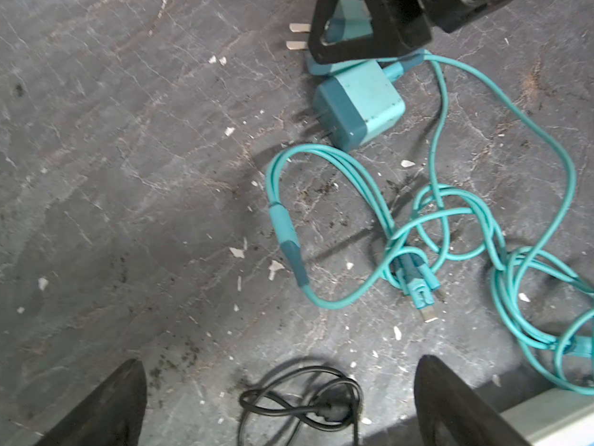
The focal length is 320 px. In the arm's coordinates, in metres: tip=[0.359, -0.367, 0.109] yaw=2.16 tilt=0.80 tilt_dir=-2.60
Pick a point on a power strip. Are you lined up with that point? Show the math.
Power strip: at (569, 425)
Spot straight below the gripper: (271, 350)
Offset right in the picture ≈ 0.144 m
Offset up in the picture ≈ -0.031 m
Picture right, in the arm's axes = (cos(yaw), sin(yaw)) = (cos(2.16), sin(2.16)) = (-0.556, 0.831)
Picture up, in the arm's axes = (-sin(yaw), cos(yaw)) = (-0.831, -0.556)
Move = offset right * picture right + offset up * picture up = 0.144 * (-0.556, 0.831) + (-0.031) * (-0.831, -0.556) = (-0.054, 0.137) m
Target = tip + move = (0.359, -0.367) + (-0.054, 0.137) = (0.305, -0.230) m
Distance to move = sqrt((-0.054)^2 + 0.137^2) = 0.147 m
Lined up (within 0.02 m)? 0.147 >= 0.02, so no
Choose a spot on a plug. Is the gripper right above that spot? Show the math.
Plug: at (417, 279)
Spot straight below the gripper: (271, 350)
Offset right in the picture ≈ 0.080 m
Offset up in the picture ≈ 0.034 m
Picture right, in the arm's axes = (cos(yaw), sin(yaw)) = (cos(2.16), sin(2.16)) = (-0.556, 0.831)
Picture up, in the arm's axes = (-sin(yaw), cos(yaw)) = (-0.831, -0.556)
Move = offset right * picture right + offset up * picture up = 0.080 * (-0.556, 0.831) + 0.034 * (-0.831, -0.556) = (-0.073, 0.048) m
Target = tip + move = (0.359, -0.367) + (-0.073, 0.048) = (0.286, -0.319) m
Distance to move = sqrt((-0.073)^2 + 0.048^2) = 0.087 m
Lined up (within 0.02 m)? 0.087 >= 0.02, so no
